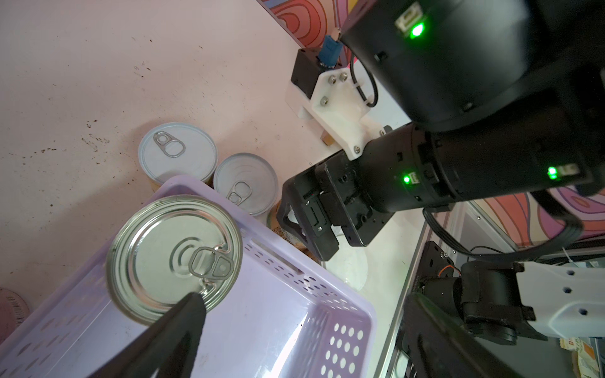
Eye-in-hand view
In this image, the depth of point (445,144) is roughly 4.5 in.
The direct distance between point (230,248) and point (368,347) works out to 6.8 in.
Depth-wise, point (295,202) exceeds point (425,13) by 3.5 in.
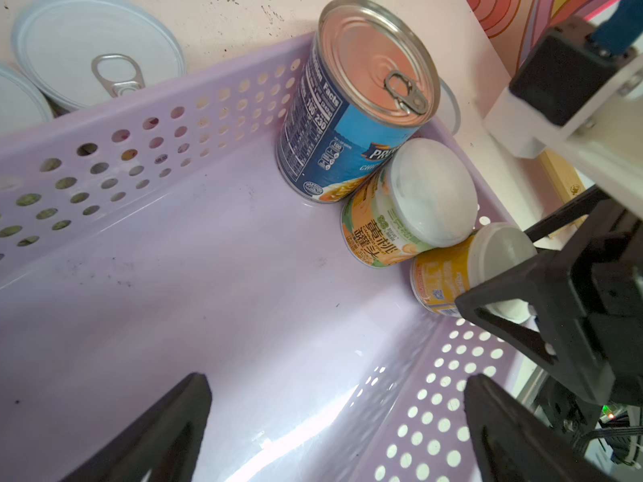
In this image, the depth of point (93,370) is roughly 6.3 in.
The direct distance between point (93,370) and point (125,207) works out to 3.5 in.
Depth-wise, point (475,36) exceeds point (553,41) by 13.4 in.
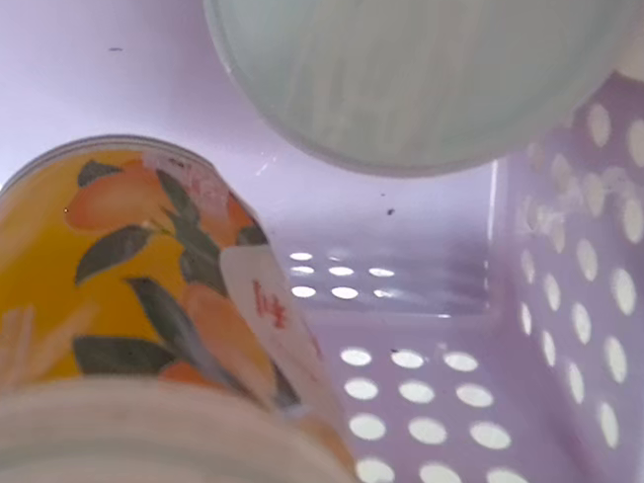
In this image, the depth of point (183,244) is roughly 4.0 in.
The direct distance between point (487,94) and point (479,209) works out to 4.0 in.
